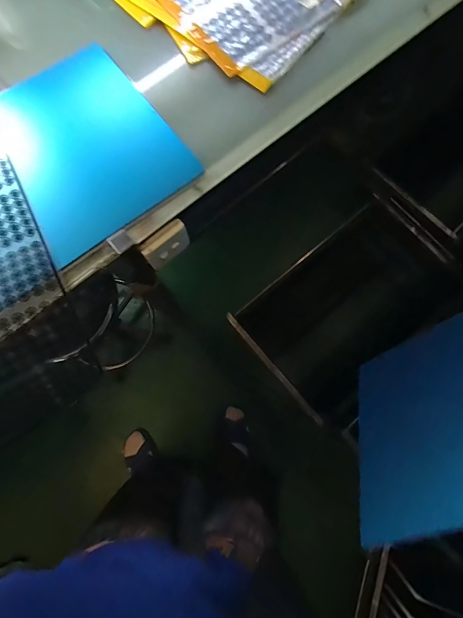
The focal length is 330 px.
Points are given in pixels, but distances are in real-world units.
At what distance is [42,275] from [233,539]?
1.602ft

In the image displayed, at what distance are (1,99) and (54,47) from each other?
433mm

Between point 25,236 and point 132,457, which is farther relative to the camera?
point 132,457

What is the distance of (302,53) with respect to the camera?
1.917 ft

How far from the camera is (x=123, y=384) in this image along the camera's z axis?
1.320 m

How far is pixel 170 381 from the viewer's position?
1.381m

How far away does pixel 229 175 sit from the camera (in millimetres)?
536

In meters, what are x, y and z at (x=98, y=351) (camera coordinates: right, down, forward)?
(-0.497, 0.154, 1.229)

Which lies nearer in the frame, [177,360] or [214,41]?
[214,41]

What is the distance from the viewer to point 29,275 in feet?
1.621

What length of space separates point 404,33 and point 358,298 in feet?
2.719

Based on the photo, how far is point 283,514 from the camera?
44.28 inches

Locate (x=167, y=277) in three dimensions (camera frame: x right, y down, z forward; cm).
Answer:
(-25.5, -13.0, 129.8)

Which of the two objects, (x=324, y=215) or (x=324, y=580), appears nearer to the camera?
(x=324, y=580)

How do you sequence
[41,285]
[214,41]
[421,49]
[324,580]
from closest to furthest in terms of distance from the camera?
[41,285] < [214,41] < [324,580] < [421,49]

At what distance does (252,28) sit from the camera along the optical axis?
58.2cm

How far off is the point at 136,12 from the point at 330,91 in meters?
0.407

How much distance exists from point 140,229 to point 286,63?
1.347ft

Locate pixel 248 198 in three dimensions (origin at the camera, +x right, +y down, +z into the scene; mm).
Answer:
(67, -458, 1323)

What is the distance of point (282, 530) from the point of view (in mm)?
1105

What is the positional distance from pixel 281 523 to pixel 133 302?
36.22 inches

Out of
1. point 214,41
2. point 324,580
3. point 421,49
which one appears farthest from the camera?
point 421,49

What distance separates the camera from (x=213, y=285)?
140.8 centimetres
